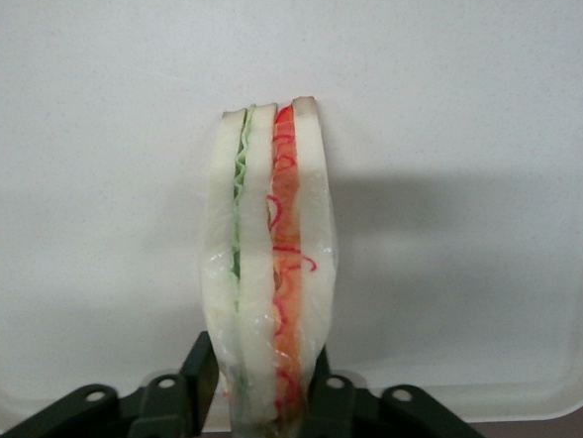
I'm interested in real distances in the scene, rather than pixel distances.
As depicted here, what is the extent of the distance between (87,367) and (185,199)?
0.124 meters

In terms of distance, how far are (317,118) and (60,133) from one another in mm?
130

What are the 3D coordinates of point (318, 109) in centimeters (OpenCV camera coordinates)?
(1.3, -5.4, 19.0)

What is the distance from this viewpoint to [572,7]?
17.8 cm

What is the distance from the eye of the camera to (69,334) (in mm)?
224

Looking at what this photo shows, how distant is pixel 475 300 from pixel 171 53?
0.207 metres

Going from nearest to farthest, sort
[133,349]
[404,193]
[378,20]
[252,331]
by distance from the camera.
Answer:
[252,331]
[378,20]
[404,193]
[133,349]

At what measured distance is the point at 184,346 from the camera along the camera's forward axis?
0.225 metres

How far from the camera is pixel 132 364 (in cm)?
22.9

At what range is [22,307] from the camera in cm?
21.9

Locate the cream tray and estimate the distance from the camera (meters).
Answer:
(467, 134), 0.192 meters

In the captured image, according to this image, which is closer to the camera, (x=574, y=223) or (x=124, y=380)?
(x=574, y=223)

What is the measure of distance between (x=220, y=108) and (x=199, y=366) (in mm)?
121

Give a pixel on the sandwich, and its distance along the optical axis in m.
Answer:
(267, 283), 0.130 m

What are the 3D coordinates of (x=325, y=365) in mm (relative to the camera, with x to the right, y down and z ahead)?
(11, 50, 129)

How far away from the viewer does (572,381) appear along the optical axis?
0.749 feet

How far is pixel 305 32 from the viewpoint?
0.596ft

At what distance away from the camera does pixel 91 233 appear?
0.681 feet
